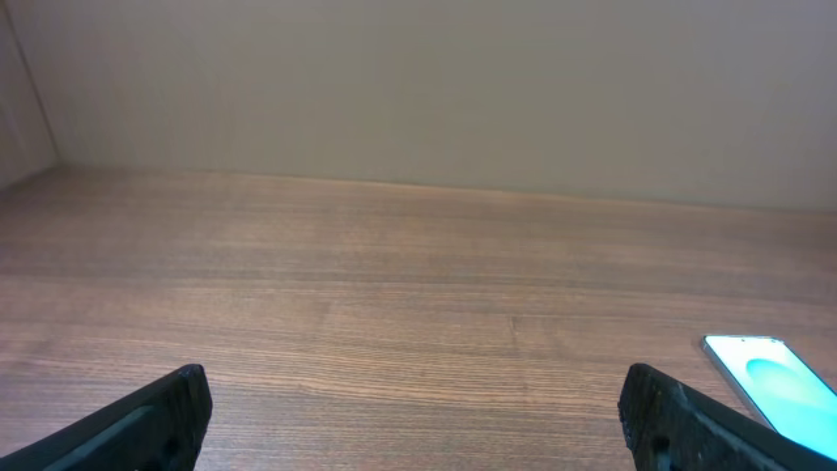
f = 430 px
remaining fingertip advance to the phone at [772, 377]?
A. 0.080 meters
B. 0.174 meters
B
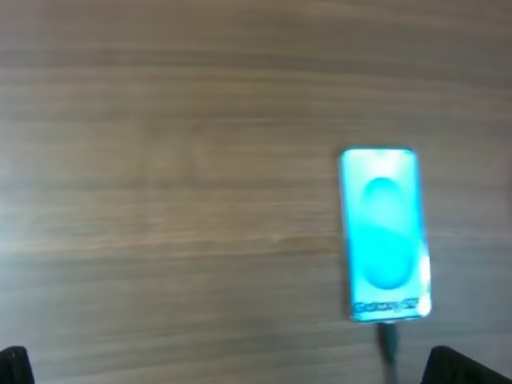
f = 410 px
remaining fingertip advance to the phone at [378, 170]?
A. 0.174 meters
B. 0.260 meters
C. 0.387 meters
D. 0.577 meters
B
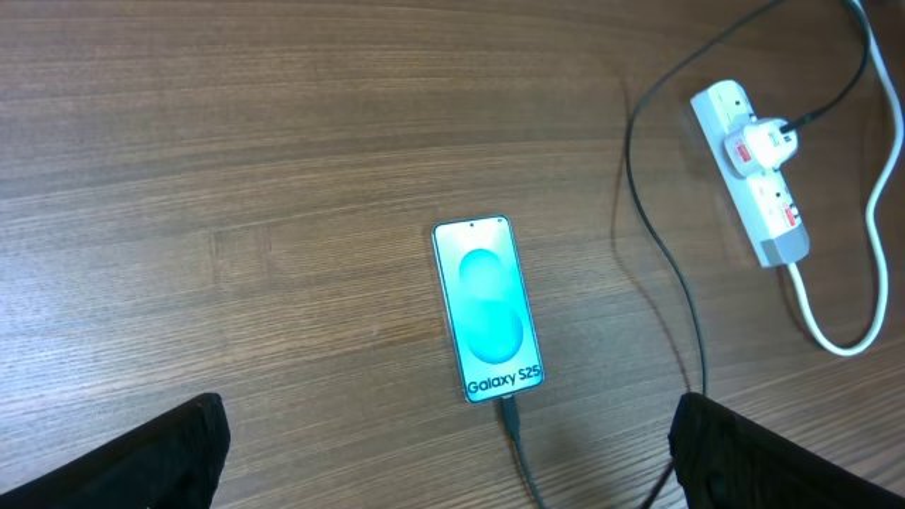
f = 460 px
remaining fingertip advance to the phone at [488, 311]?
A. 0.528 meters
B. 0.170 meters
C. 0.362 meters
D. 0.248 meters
D
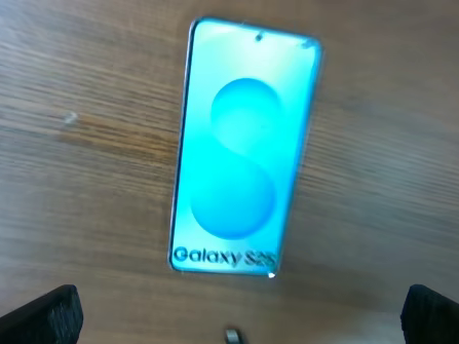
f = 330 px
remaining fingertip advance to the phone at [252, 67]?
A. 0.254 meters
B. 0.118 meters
B
